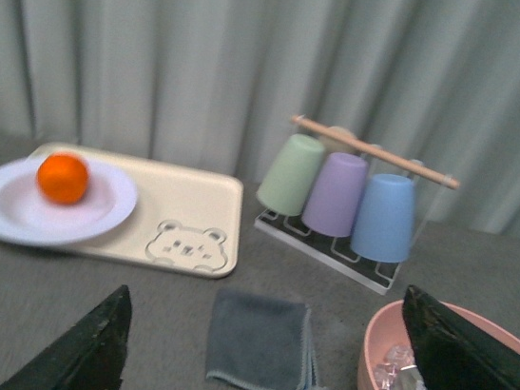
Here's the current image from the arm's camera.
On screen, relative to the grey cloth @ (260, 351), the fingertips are higher.
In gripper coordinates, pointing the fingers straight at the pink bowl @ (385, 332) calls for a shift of 16 cm right and 25 cm down.
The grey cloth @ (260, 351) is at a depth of 43 cm.
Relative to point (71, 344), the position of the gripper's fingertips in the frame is higher.
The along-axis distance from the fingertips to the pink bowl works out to 21 cm.
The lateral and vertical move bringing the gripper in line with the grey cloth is 3 cm right and 28 cm down.
